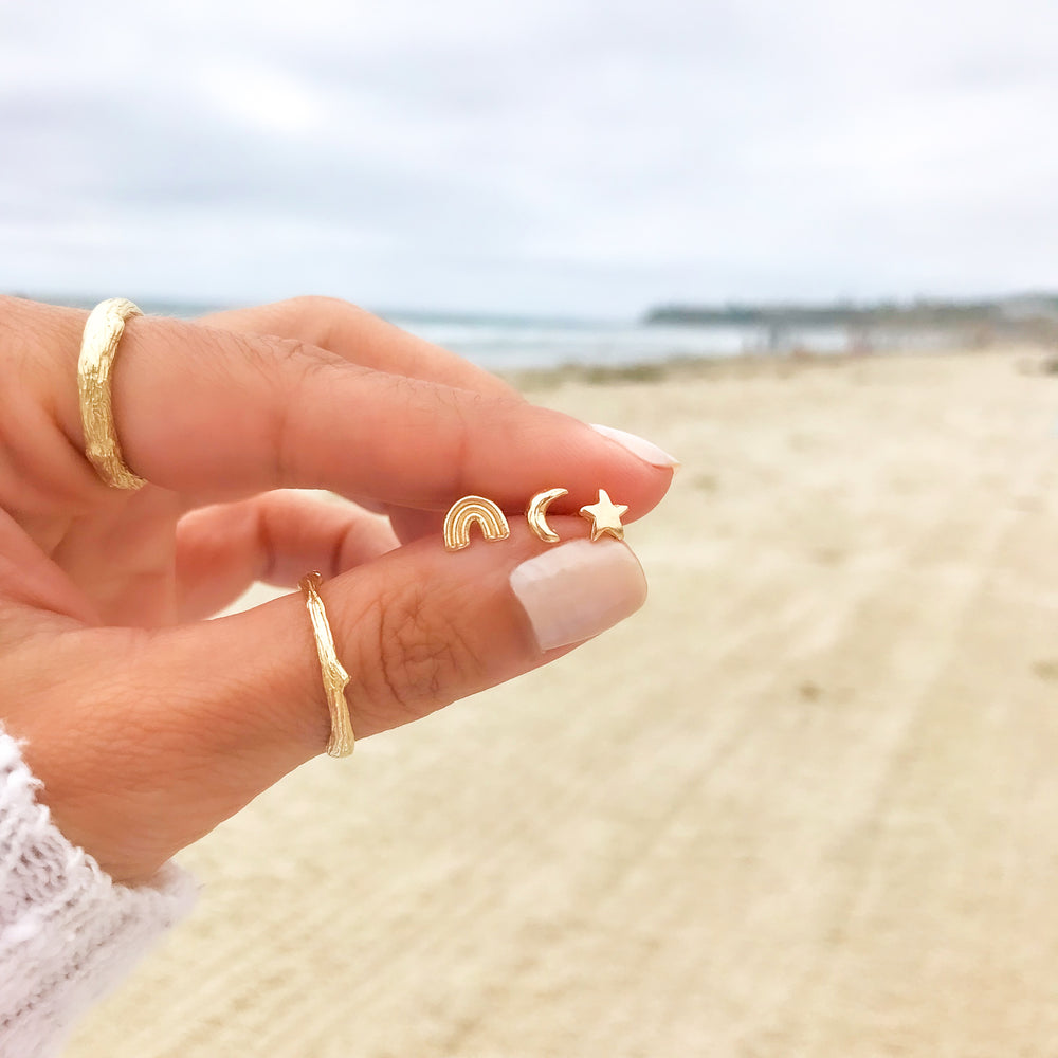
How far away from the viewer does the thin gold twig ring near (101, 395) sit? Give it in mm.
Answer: roughly 128 mm
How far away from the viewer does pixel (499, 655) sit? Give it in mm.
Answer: roughly 128 mm
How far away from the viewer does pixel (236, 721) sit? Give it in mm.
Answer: roughly 120 mm
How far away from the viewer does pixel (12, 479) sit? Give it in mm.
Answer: roughly 135 mm
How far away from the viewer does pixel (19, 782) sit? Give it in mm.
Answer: roughly 112 mm
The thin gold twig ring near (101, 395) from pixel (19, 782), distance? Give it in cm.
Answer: roughly 4.2 cm
